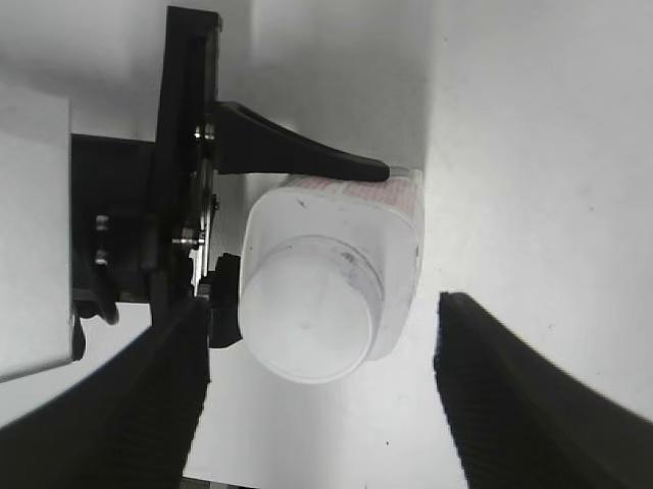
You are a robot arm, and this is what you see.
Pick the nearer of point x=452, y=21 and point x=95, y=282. point x=95, y=282
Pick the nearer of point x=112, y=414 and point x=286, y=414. point x=112, y=414
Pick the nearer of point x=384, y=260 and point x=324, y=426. point x=384, y=260
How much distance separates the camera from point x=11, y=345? 4.3 inches
